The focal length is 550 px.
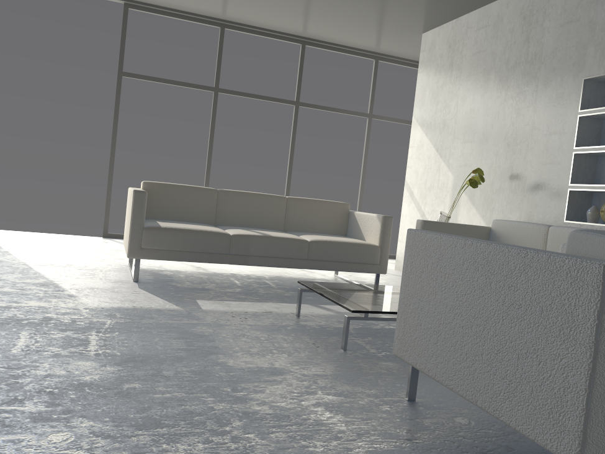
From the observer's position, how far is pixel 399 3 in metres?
4.99

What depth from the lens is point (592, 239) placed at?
4.18 ft

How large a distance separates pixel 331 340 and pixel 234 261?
1307 mm

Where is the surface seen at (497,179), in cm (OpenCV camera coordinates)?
(159, -39, 448)

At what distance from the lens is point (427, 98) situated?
18.3 feet

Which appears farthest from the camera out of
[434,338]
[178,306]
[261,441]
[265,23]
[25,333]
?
[265,23]

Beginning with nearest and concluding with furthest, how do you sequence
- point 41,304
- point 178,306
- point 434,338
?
point 434,338, point 41,304, point 178,306

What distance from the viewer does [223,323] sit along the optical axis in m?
2.71

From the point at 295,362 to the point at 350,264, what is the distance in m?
1.89

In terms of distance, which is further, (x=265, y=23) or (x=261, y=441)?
(x=265, y=23)

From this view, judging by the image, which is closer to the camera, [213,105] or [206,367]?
[206,367]

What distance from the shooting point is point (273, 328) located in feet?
8.96

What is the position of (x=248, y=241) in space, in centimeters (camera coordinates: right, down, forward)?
(-37, 10, 375)

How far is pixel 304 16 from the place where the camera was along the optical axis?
5621 mm

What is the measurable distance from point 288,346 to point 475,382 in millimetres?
1083

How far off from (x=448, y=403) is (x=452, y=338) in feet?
1.50

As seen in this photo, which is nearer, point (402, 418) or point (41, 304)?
point (402, 418)

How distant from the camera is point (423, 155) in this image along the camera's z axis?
18.2ft

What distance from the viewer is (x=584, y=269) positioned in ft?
3.88

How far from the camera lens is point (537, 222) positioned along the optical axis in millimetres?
4045

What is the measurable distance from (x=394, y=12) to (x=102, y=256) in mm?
3481

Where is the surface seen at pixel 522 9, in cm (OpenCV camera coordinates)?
(175, -173, 438)

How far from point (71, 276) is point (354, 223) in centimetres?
220
